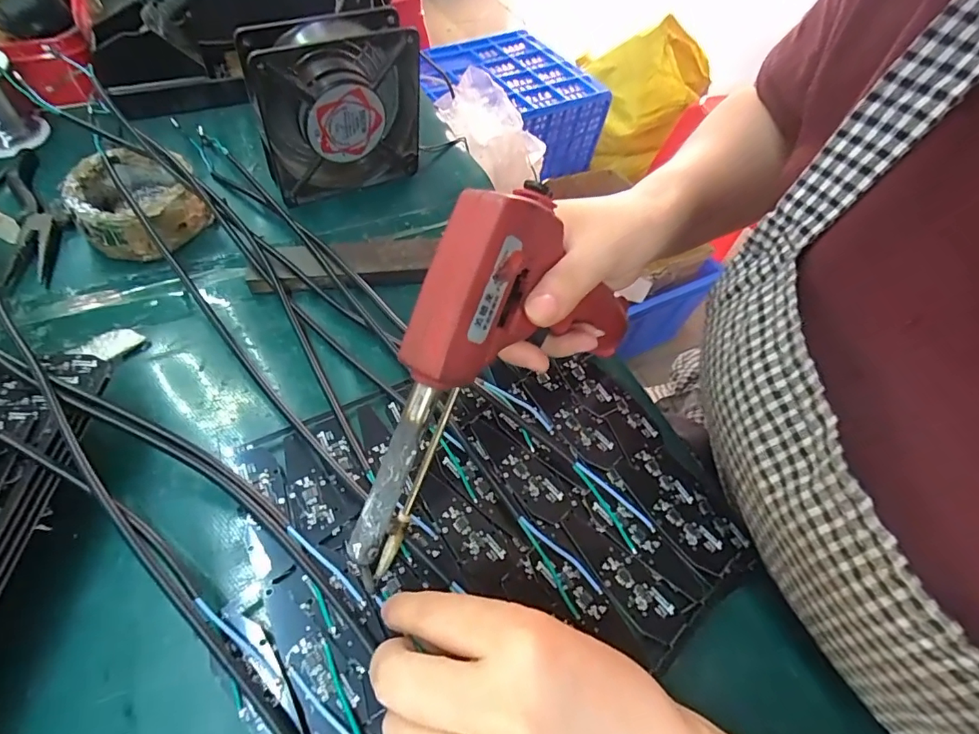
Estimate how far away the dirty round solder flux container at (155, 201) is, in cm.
36.4
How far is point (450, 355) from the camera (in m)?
0.194
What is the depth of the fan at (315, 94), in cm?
38.0
